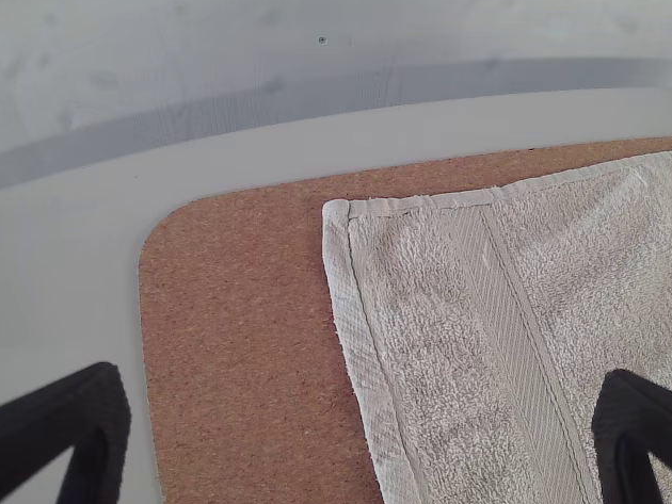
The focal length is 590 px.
Input: Depth of pixel (42, 421) from the viewer?
A. 12.6 cm
B. 24.2 cm
C. 6.5 cm
D. 3.4 cm
Output: C
Input: Please compare pixel (208, 228) and pixel (660, 107) and say which is nearer to the camera.
A. pixel (208, 228)
B. pixel (660, 107)
Output: A
Input: depth from camera for pixel (153, 475)
A. 11.0 cm
B. 21.9 cm
C. 43.5 cm
D. 86.5 cm
Output: B
Input: Does pixel (266, 320) lie beyond 60 cm of the camera?
A. No
B. Yes
Output: A
Input: How far is pixel (153, 475) from pixel (440, 339)?
A. 7.8 cm
B. 13.9 cm
C. 2.4 cm
D. 4.3 cm
Output: B
Input: Need the farther of pixel (440, 339) and pixel (429, 30) from the camera.
A. pixel (440, 339)
B. pixel (429, 30)
Output: B
